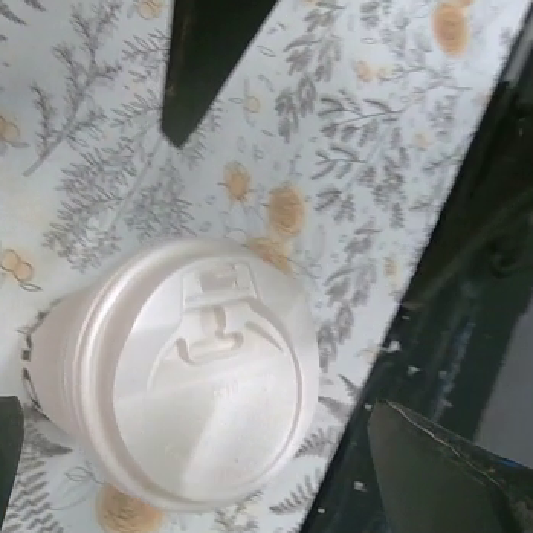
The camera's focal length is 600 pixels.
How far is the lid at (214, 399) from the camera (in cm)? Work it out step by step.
Actual size ≈ 7.6 cm
Edges: (211, 257), (217, 501)
Size in pixels = √((217 - 211)² + (501 - 257)²) = 244 px
Depth = focal length · actual size / size in pixels = 600 · 7.6 / 244 = 18.7 cm
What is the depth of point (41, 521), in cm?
28.2
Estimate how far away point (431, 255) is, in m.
0.15
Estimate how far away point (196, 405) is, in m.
0.18
